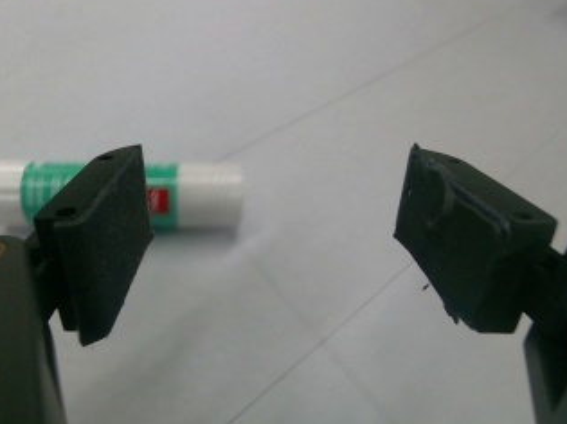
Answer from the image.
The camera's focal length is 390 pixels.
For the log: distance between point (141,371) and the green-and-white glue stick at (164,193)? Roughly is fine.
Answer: About 65 millimeters.
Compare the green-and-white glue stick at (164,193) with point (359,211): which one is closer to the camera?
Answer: The green-and-white glue stick at (164,193).
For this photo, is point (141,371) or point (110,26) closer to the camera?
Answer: Point (141,371).
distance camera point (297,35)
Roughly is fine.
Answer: About 258 millimeters.
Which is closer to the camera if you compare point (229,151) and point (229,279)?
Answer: Point (229,279).
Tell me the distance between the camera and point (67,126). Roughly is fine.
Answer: About 186 millimeters.
